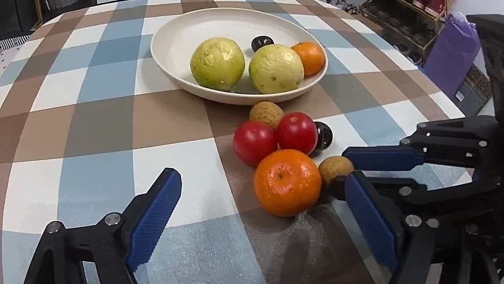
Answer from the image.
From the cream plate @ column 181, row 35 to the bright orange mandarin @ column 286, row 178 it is 9 inches.
